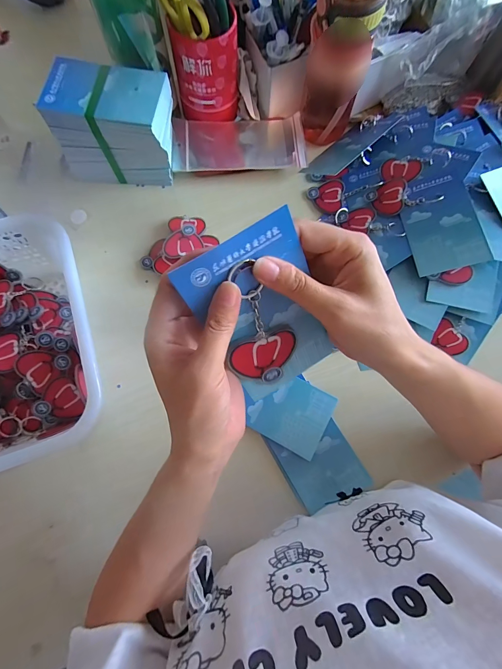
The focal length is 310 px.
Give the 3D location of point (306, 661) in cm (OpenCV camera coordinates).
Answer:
(3.1, 18.3, 17.6)

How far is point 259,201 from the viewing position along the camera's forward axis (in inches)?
18.16

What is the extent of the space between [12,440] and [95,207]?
32.5cm

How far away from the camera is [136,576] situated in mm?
237

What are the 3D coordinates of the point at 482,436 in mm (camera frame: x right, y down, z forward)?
(209, 92, 284)

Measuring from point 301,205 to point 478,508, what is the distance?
1.336 feet

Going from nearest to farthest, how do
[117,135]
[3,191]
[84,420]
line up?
[84,420] → [117,135] → [3,191]

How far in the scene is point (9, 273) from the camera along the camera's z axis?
401 mm

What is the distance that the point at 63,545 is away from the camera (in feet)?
1.136

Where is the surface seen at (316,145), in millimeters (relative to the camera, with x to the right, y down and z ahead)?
(101, -294, 489)

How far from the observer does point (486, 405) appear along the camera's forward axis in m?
0.266

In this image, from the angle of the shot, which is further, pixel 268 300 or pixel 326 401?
pixel 326 401

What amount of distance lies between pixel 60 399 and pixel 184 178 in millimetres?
346

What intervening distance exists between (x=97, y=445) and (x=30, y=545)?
4.74 inches

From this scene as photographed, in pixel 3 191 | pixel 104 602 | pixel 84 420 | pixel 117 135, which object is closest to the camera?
pixel 104 602

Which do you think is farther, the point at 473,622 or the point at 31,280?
the point at 31,280

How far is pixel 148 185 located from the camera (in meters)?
0.467

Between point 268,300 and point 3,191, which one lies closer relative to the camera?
point 268,300

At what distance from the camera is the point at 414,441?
1.299ft

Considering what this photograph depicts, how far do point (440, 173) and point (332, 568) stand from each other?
0.467 metres

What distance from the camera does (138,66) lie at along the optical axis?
401 mm

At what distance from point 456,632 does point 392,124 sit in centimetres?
54.5

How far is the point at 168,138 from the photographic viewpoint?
428 mm
